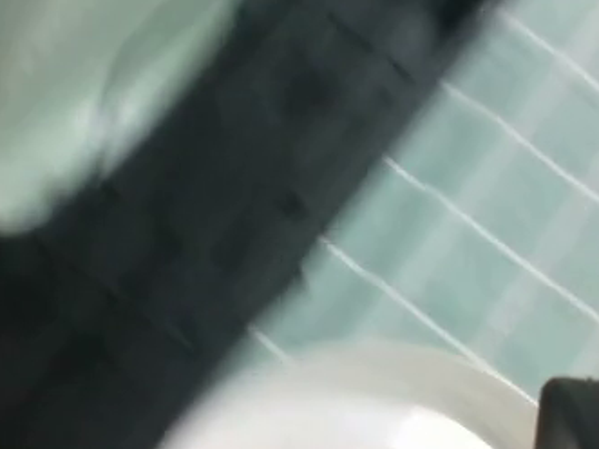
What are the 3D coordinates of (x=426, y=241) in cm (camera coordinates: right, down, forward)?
(5.0, 0.7, 43.5)

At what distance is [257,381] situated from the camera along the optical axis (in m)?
0.373

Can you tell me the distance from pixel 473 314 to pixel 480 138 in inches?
3.06

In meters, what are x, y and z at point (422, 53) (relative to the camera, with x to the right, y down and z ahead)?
(0.050, -0.070, 0.453)

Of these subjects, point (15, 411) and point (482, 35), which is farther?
point (482, 35)

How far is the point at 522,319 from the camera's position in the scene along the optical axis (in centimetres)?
43.2

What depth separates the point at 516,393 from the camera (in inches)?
15.95

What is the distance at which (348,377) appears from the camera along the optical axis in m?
0.391

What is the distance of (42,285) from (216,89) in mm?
105

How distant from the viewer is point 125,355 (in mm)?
365

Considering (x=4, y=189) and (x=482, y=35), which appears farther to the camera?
(x=482, y=35)

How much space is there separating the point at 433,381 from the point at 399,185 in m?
0.083

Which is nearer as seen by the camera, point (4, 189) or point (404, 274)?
point (4, 189)

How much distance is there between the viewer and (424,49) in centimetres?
45.4

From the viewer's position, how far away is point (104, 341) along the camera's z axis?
0.364 metres

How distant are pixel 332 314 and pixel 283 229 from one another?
0.121ft

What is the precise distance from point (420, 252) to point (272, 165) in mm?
69

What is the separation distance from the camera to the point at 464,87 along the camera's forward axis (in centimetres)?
46.7

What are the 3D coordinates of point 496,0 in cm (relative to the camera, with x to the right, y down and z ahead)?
(8.6, -9.7, 48.5)

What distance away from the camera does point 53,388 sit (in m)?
0.353

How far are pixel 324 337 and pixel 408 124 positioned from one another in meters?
0.100
